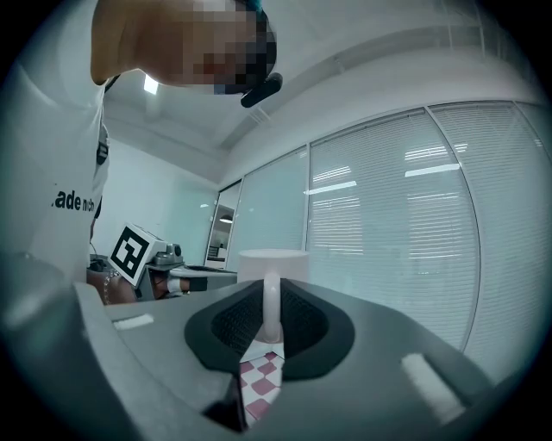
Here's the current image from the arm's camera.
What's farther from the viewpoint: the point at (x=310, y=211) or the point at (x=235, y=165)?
point at (x=235, y=165)

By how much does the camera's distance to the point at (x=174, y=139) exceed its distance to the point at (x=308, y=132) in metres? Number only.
0.88

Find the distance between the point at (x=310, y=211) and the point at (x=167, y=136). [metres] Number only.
3.45

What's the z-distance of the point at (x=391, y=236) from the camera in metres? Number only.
0.63

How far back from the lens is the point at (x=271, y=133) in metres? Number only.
1.91

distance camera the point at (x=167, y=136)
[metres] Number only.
2.13

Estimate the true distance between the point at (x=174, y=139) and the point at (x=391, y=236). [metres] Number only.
3.91

